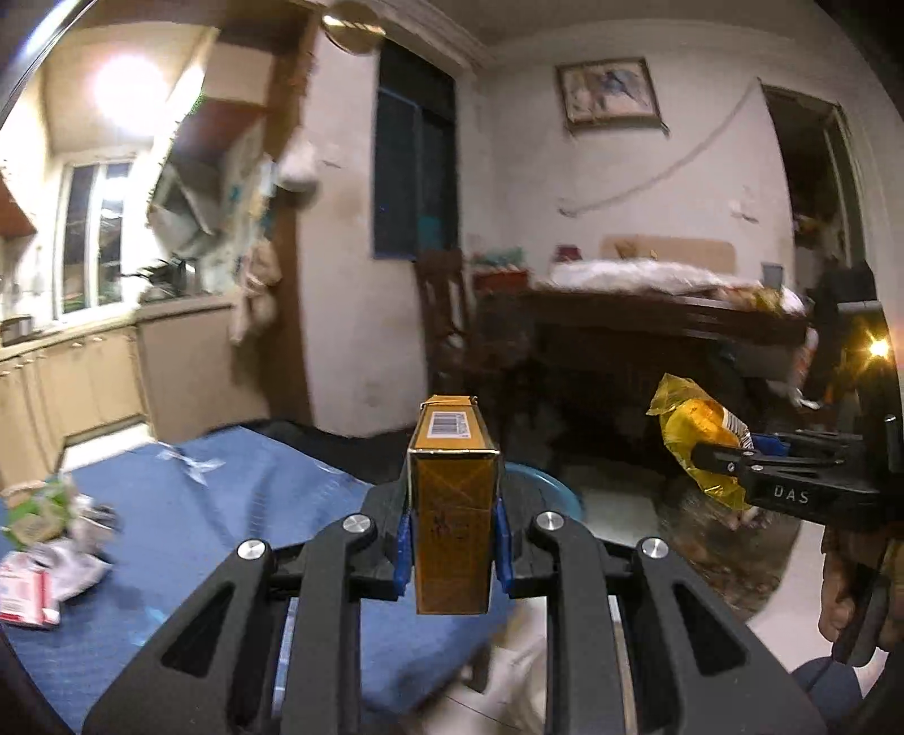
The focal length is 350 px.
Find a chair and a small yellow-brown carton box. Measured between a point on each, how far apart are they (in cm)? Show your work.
Chair: pixel (447, 317), depth ≈ 176.3 cm
Small yellow-brown carton box: pixel (452, 509), depth ≈ 8.5 cm
Difference across the image ≈ 33.2 cm
Depth difference = 176.3 − 8.5 = 167.8 cm
Straight-line distance = √(difference across the image² + depth difference²) = √(33.2² + 167.8²) = 171.1 cm
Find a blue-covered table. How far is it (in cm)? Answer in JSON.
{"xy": [198, 509], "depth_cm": 31.8}
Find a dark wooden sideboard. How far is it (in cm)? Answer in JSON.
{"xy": [650, 328], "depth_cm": 65.8}
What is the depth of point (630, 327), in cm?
68.7
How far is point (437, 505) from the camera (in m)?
0.09
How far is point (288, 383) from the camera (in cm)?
120.6
